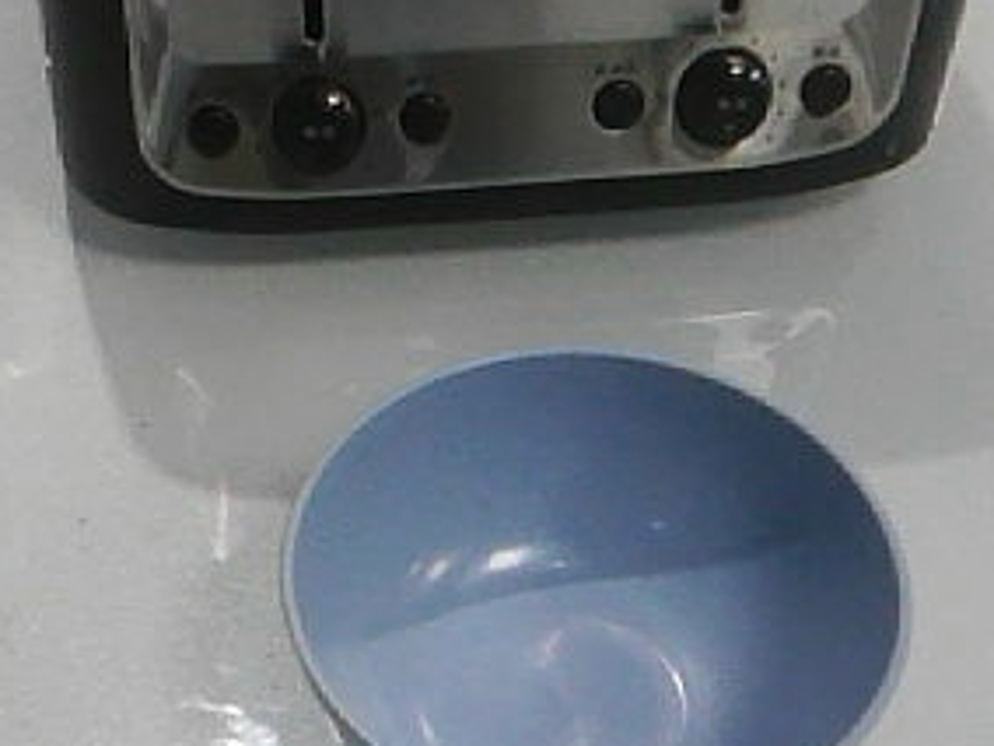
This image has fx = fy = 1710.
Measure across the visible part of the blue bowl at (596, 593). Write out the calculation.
Actual size ≈ 13.2 cm
Opposite edges: (293, 533), (900, 654)
Size in pixels = √((900 - 293)² + (654 - 533)²) = 619 px
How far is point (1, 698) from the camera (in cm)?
42.0
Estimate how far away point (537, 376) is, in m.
0.415
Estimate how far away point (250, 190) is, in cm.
49.2
